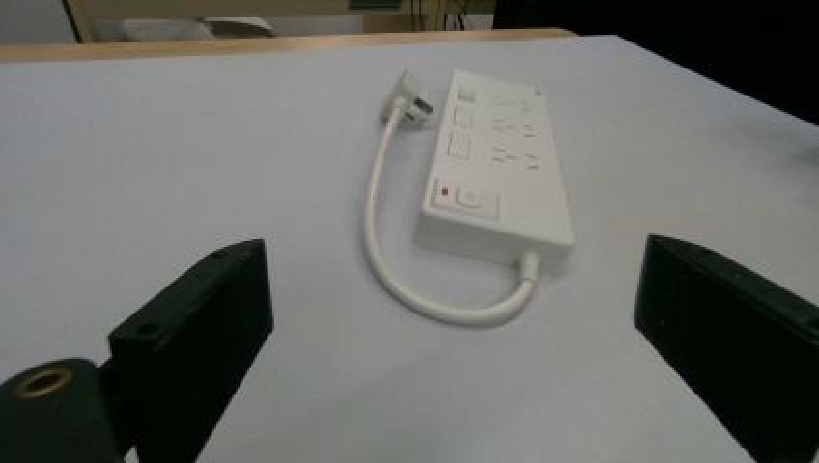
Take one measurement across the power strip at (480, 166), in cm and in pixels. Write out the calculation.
Physical size ≈ 8.2 cm
Edges: (436, 157), (562, 185)
Size in the image = sqrt((562 - 436)^2 + (185 - 157)^2) = 129 px
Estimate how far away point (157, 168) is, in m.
0.258
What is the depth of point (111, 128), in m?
0.281
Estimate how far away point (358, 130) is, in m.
0.326
